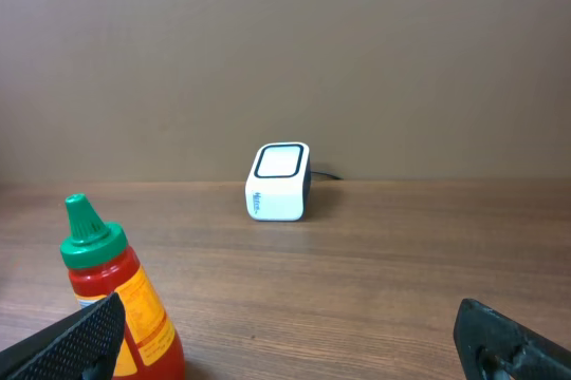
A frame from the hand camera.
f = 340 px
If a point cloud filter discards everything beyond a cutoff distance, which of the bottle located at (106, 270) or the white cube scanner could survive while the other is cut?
the bottle

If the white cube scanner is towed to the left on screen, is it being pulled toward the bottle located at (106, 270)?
yes

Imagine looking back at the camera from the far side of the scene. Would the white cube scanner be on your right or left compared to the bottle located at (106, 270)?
left

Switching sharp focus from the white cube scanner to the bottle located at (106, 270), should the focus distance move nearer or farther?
nearer

